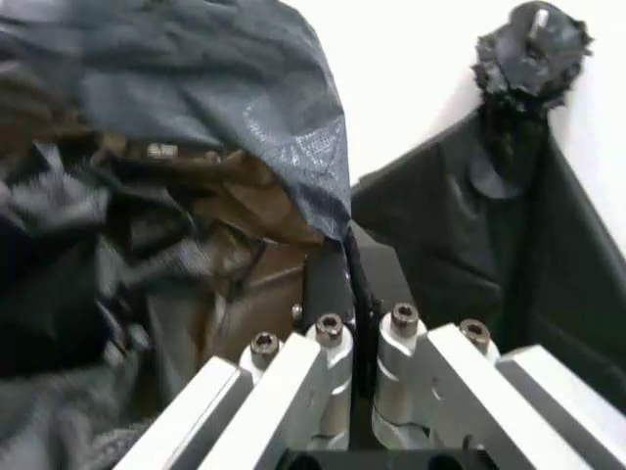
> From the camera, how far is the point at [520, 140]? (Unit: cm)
28.3
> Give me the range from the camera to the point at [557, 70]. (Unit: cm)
25.2
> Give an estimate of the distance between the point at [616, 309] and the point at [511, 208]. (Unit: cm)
9.4
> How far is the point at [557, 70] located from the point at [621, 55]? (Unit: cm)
6.8
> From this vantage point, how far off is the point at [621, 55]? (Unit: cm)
26.6
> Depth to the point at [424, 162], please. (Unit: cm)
32.5
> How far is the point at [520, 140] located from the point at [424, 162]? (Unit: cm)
8.5
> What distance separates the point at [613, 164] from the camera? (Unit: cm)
27.2
